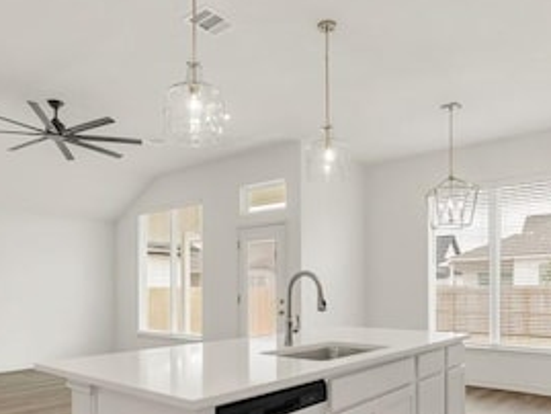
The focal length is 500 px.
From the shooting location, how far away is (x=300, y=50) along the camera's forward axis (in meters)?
3.92

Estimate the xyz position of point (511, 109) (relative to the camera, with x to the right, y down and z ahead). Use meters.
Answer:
(2.24, -0.87, 5.15)

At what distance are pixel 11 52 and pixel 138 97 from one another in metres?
1.14

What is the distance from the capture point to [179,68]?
4.19 m

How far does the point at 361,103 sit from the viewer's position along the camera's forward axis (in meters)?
4.96

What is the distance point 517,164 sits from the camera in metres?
5.91

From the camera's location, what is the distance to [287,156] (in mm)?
6138

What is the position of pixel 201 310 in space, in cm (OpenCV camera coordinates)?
(-106, 150, 685)

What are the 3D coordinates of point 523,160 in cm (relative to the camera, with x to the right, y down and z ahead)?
(274, -44, 588)

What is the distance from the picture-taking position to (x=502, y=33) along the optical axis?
3.73 m

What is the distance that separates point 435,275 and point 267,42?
388 centimetres

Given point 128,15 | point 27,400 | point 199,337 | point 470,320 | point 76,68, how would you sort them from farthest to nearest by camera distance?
point 199,337 > point 470,320 > point 27,400 > point 76,68 > point 128,15

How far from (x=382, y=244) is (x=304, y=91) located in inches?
112

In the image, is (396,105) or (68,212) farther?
(68,212)

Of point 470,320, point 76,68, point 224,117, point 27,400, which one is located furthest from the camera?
point 470,320

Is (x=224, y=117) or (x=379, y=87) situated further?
(x=379, y=87)

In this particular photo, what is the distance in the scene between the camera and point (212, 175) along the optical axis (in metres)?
6.92

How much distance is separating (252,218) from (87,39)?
317cm

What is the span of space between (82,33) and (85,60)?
416mm

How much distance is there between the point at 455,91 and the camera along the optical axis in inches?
185

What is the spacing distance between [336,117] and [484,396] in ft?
11.0

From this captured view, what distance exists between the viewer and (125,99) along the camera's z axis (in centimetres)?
473

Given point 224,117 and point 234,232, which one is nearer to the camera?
point 224,117
